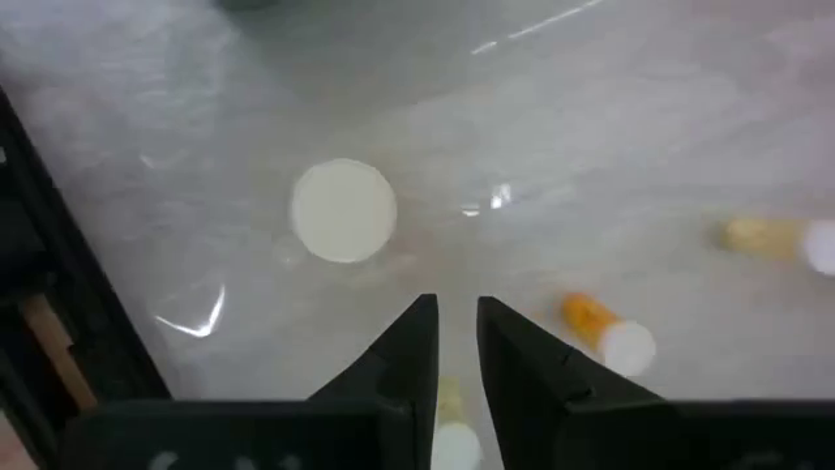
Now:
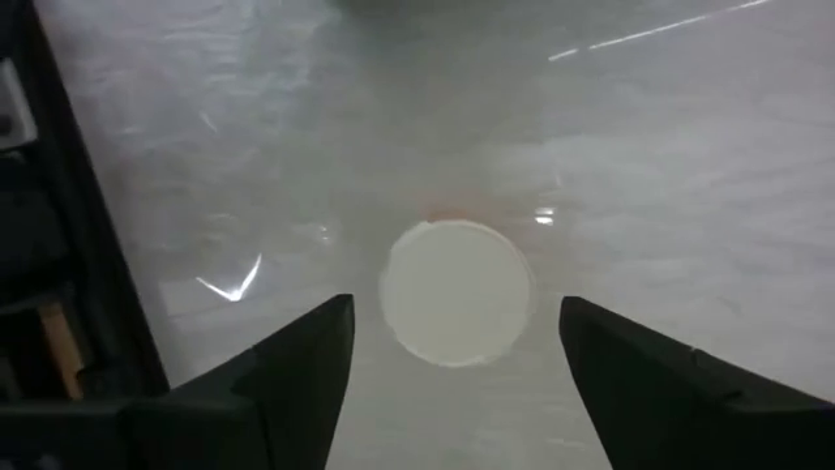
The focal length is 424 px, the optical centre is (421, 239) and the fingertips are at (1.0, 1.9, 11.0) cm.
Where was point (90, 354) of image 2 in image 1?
[77, 331]
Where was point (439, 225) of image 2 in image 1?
[324, 164]
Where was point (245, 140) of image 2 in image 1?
[177, 140]
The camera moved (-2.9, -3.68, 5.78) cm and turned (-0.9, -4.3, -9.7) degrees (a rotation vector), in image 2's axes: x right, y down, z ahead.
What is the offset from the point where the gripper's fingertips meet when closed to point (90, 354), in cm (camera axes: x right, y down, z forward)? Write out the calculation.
Same point in image 1: (77, 331)
Lens distortion: small
With the camera's turn undone = (77, 331) rotated by (0.9, 4.3, 9.7) degrees = (118, 266)
Shift in y = 266 - 354 = -88 px
Pixels from centre = 266 - 239 = 27 px
Depth = (focal length × move down - pixels from centre × move ahead) / shift = (424 × (-3.68) - 27 × 5.78) / (-88) = (-1560.32 - 156.06) / (-88) = -1716.38 / (-88) = 19.5 cm
Right of the camera ≈ -15.4 cm
Down from the camera ≈ 5.4 cm
Offset = (right, down, depth) - fingertips = (-15.4, 5.4, 19.5) - (1.0, 1.9, 11.0) = (-16.4, 3.5, 8.5) cm
Between the fingers? no
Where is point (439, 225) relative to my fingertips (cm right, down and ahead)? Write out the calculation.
Same point in image 1: (324, 164)
Lens distortion: small
With the camera's turn undone = (324, 164) rotated by (0.9, 4.3, 9.7) degrees = (371, 146)
Shift in y = 146 - 225 = -79 px
Pixels from centre = 146 - 239 = -93 px
Depth = (focal length × move down - pixels from centre × move ahead) / shift = (424 × (-3.68) - (-93) × 5.78) / (-79) = (-1560.32 - (-537.54)) / (-79) = -1022.78 / (-79) = 12.9 cm
Right of the camera = (x - centre x) × depth / focal length = (439 - 421) × 12.9 / 424 = 0.5 cm
Down from the camera = (y - centre y) × depth / focal length = (225 - 239) × 12.9 / 424 = -0.4 cm
Offset = (right, down, depth) - fingertips = (0.5, -0.4, 12.9) - (1.0, 1.9, 11.0) = (-0.5, -2.3, 1.9) cm
Between the fingers? no
